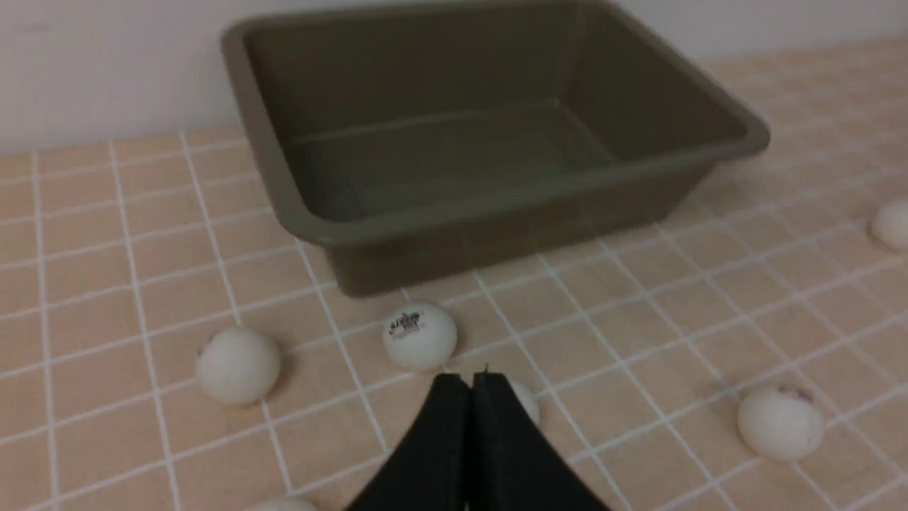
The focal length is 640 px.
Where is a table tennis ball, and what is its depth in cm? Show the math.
Pixel: (780, 414)
Edges: (781, 385), (781, 460)
Apparent size = 460 − 385 = 75 px
Actual size ≈ 3.7 cm
Distance = focal length × actual size ÷ apparent size = 640 × 3.7 ÷ 75 = 31.6 cm
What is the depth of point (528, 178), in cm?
47.9
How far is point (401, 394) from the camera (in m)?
0.343
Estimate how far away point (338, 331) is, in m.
0.368
